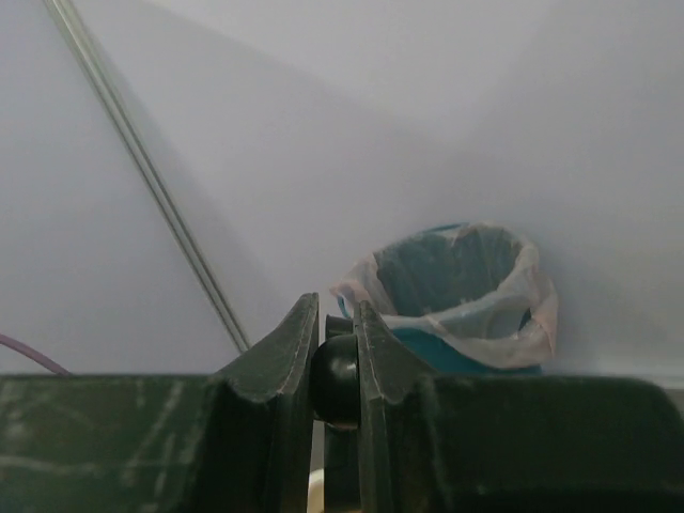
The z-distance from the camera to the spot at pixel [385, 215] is 68.3 centimeters.
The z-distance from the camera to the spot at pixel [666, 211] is 49.9 centimeters.
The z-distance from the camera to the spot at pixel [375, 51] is 56.3 centimeters.
